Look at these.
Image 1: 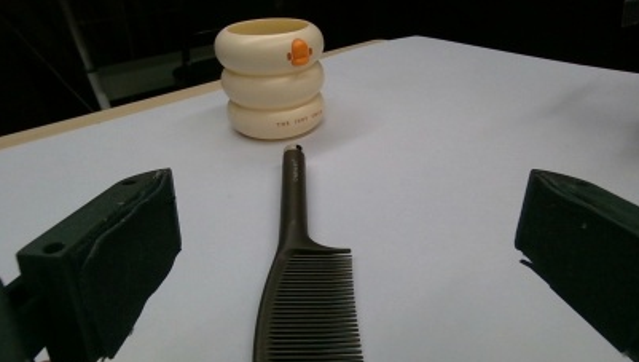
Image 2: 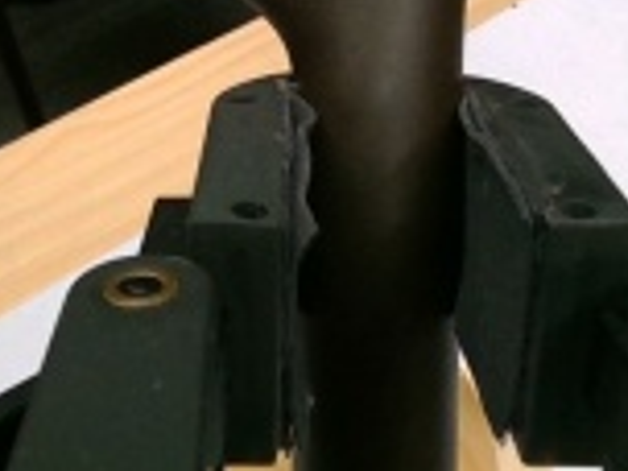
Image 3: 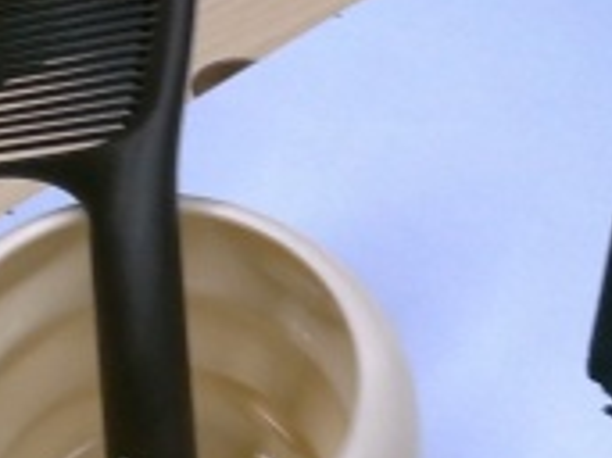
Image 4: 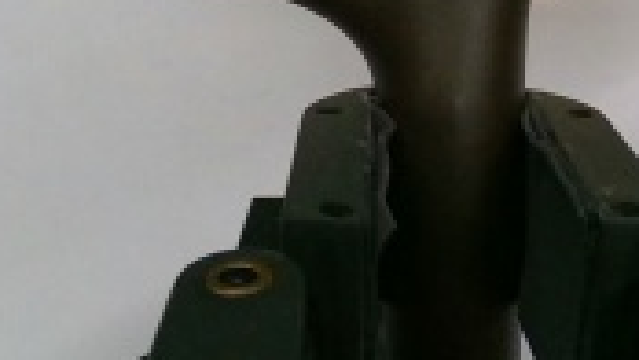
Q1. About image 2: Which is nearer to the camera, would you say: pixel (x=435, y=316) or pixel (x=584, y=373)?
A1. pixel (x=584, y=373)

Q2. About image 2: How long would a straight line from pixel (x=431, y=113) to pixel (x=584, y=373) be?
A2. about 1.3 inches

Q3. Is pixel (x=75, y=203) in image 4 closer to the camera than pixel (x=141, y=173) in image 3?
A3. no

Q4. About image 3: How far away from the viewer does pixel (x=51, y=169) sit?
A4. about 5.2 inches

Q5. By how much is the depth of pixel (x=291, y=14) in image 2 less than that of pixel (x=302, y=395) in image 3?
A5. 3.6 inches

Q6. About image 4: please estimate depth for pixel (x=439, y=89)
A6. about 3.7 inches

